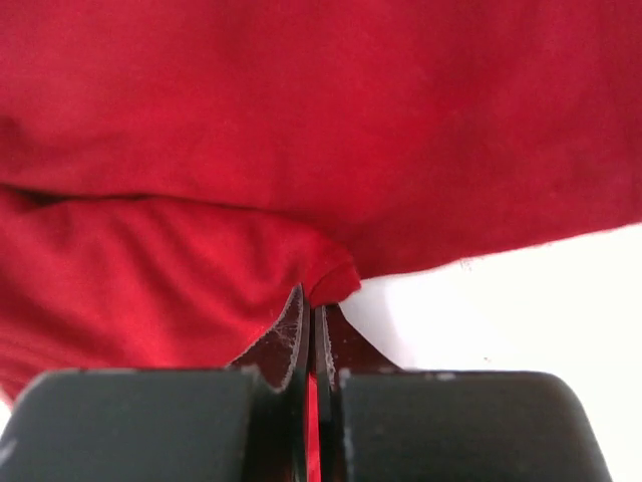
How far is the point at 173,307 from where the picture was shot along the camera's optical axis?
165mm

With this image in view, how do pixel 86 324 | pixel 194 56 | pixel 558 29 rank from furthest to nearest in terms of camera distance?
1. pixel 86 324
2. pixel 194 56
3. pixel 558 29

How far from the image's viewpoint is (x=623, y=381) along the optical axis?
151 mm

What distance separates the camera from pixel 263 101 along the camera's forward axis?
143 mm

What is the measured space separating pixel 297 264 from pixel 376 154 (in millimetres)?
51

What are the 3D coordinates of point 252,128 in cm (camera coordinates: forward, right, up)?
(14.6, -2.5, 4.3)

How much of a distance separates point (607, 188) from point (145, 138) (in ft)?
0.548

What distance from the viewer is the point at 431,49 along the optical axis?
0.126 meters

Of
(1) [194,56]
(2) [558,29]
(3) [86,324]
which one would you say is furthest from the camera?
(3) [86,324]

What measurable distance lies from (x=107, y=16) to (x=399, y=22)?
10.5cm

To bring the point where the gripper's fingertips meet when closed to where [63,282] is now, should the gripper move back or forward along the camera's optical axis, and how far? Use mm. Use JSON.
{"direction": "forward", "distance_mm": 21}

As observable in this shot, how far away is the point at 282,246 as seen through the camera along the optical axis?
151 millimetres

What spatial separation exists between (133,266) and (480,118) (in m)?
0.144

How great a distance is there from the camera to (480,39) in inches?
4.83

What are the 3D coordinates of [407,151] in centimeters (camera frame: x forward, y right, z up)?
(13.9, 3.1, 3.2)

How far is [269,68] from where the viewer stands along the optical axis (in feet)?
0.456

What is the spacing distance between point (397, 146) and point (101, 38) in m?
0.116

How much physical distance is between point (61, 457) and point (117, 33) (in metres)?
0.156

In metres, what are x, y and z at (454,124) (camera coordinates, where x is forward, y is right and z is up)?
(0.133, 0.046, 0.040)

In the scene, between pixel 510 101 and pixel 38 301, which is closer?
pixel 510 101

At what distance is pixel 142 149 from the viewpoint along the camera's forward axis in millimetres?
155

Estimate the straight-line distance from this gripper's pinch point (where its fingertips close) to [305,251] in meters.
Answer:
0.017

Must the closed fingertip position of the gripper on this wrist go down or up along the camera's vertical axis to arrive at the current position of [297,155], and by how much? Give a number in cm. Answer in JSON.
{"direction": "up", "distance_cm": 5.3}

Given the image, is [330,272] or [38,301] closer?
[330,272]

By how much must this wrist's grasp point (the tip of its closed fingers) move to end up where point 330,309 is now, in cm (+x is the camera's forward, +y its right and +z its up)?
(-3.2, 0.5, 0.1)

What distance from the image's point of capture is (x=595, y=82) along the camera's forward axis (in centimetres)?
12.0

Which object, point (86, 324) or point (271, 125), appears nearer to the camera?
point (271, 125)
